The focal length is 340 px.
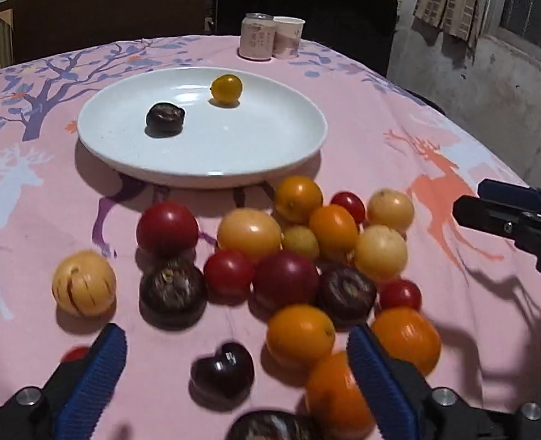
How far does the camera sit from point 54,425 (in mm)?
55

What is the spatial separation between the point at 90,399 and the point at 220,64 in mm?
584

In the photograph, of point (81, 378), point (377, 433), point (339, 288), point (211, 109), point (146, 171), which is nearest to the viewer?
point (81, 378)

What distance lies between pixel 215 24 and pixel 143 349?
4.659 feet

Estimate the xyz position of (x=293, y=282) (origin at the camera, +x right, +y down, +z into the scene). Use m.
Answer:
(0.013, 0.035, 0.187)

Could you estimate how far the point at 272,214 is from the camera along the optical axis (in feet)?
0.886

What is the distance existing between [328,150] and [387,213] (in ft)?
0.441

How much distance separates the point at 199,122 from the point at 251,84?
0.105 metres

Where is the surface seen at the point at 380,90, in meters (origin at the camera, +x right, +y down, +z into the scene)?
(0.195, -0.225, 0.538)

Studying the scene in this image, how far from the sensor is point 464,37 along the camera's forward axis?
1.175m

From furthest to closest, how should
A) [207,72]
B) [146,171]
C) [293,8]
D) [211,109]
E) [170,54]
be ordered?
[293,8]
[170,54]
[207,72]
[211,109]
[146,171]

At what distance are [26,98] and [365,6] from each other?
5.387 ft

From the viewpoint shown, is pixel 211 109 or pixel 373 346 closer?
pixel 373 346

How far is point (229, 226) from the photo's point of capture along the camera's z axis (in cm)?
22.1

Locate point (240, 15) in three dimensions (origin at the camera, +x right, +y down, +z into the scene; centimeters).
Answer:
(-10.7, -87.5, 124.6)

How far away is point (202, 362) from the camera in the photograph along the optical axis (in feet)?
0.491

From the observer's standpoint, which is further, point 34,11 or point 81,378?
point 34,11

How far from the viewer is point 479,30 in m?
1.172

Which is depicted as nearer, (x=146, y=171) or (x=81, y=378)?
(x=81, y=378)

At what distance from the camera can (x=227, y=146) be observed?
1.084 feet

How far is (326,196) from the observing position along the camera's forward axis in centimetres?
30.3

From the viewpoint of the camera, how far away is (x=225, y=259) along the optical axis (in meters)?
0.201

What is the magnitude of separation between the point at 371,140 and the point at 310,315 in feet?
0.963
